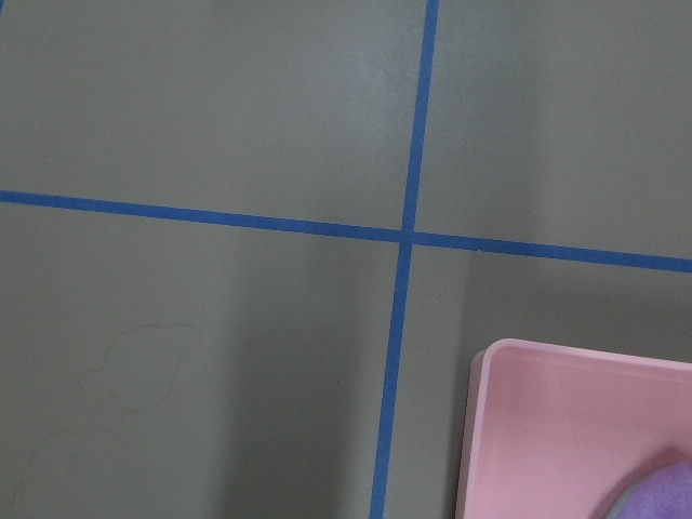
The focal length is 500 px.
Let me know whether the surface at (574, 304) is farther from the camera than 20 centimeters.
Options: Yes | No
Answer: Yes
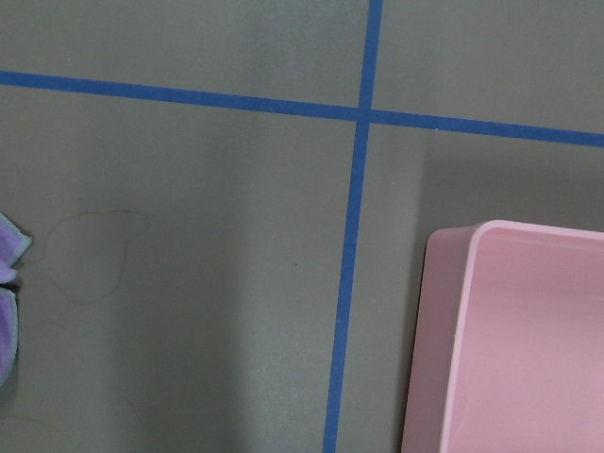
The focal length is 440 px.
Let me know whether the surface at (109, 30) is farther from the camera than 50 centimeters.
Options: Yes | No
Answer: No
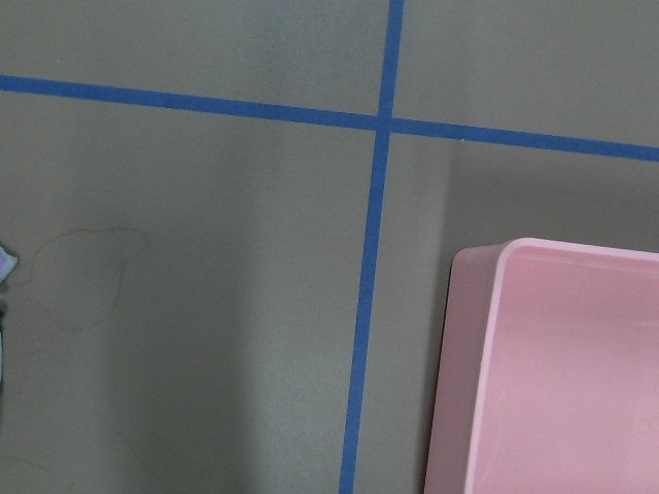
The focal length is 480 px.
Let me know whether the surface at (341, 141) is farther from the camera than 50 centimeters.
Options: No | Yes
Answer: No
